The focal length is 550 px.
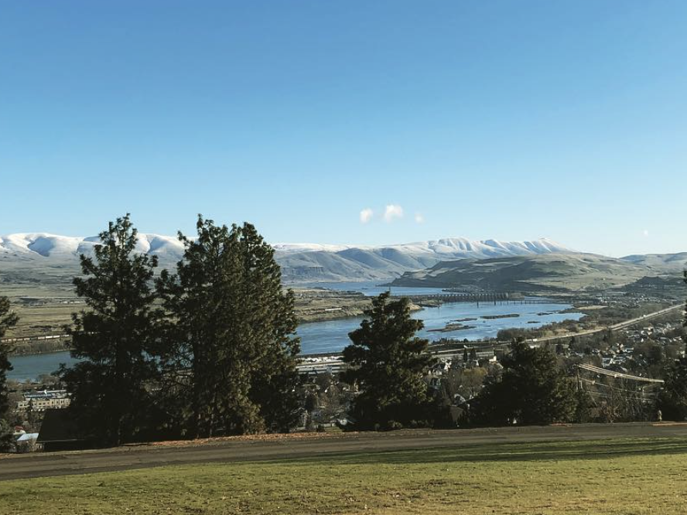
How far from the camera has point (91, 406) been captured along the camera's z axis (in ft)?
85.6

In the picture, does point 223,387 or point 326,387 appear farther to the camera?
point 326,387

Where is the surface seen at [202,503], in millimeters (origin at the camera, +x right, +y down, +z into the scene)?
(-3090, 5403, 12105)

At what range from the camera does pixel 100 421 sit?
26373 mm

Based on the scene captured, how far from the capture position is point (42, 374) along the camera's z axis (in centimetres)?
7690

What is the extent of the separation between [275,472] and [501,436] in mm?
11690

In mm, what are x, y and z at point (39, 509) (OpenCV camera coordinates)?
(-6643, 5520, 12142)

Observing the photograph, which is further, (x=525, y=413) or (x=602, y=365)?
(x=602, y=365)

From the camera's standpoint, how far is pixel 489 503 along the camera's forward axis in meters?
10.8

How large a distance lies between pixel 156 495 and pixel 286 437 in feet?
40.2

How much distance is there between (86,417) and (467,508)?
71.2 ft

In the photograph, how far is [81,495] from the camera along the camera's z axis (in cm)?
1353

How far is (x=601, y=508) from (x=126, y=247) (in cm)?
2419

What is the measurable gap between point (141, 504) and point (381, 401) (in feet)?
63.5

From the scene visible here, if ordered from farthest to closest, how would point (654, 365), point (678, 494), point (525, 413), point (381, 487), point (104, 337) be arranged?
point (654, 365), point (525, 413), point (104, 337), point (381, 487), point (678, 494)

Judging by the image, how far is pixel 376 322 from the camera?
1247 inches

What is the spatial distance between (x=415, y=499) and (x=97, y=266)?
2084cm

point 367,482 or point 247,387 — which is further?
point 247,387

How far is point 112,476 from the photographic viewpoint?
53.6 feet

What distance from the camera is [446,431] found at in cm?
2542

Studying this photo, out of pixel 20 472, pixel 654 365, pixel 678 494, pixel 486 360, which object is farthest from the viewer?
pixel 486 360

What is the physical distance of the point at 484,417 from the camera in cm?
3276

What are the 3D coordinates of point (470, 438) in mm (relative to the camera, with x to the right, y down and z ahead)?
(5419, 7699, 23277)
